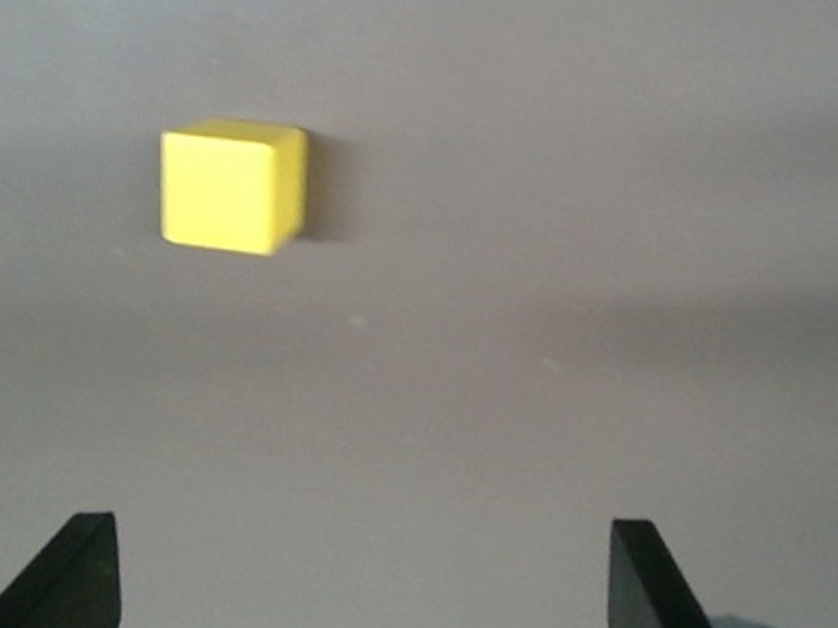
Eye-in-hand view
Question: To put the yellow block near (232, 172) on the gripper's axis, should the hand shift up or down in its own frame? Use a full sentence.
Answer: To aim directly at the yellow block near (232, 172), the end effector must shift, in its own frame, up.

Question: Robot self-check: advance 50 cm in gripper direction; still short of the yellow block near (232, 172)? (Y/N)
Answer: N

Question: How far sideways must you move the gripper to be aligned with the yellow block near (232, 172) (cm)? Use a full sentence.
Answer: The off-center distance of the yellow block near (232, 172) from the gripper centerline is 7.0 cm left.

